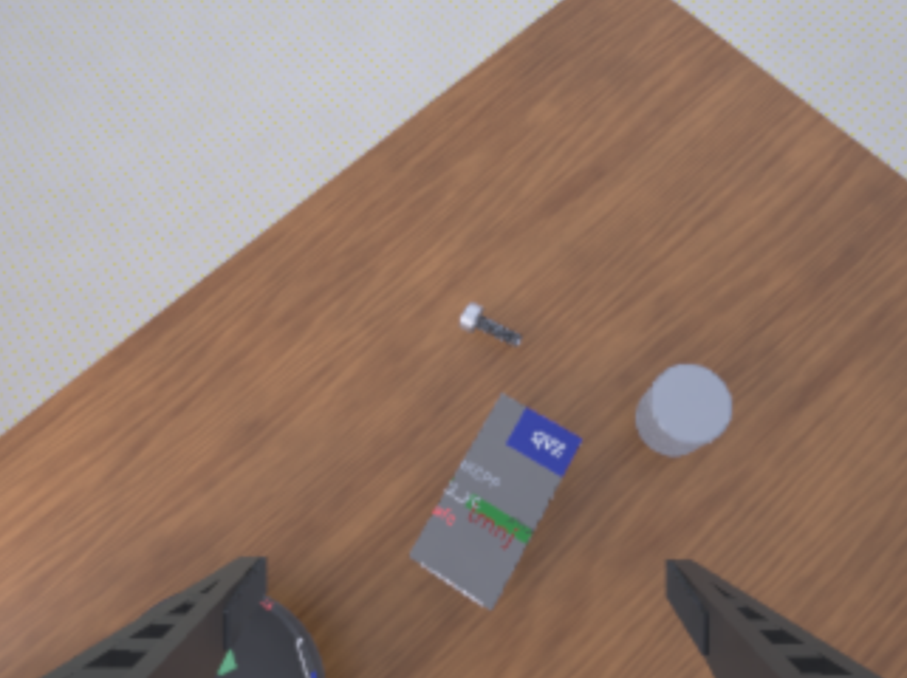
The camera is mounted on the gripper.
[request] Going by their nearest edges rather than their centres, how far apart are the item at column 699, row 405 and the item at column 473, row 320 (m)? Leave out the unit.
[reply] 0.083
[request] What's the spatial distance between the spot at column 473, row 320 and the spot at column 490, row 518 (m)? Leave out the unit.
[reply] 0.123
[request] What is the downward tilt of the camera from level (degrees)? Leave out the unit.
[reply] 74
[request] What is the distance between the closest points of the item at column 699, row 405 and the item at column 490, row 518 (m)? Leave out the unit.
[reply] 0.038
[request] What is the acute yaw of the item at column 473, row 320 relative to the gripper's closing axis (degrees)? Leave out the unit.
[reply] 28
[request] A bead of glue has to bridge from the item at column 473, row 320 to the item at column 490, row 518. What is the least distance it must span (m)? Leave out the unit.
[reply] 0.035
